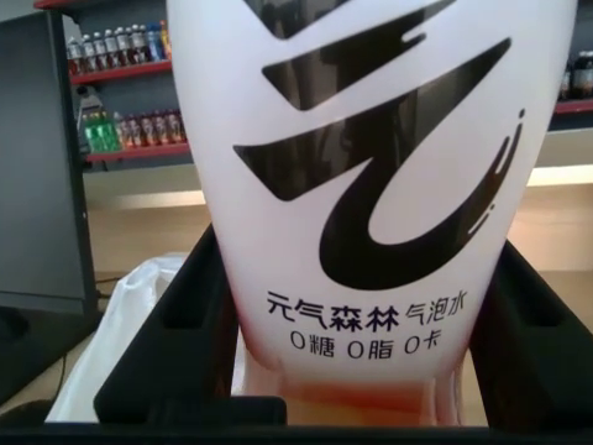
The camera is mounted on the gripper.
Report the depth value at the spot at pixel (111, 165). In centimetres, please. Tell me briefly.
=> About 210.3 centimeters.
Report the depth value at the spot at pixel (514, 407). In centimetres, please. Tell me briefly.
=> About 7.3 centimeters.
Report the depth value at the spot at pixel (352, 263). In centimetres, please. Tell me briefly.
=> About 6.7 centimeters.
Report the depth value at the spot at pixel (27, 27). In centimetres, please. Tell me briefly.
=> About 35.7 centimeters.
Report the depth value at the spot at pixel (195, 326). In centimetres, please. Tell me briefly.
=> About 8.4 centimeters.
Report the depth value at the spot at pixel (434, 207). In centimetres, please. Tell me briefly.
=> About 6.2 centimeters.
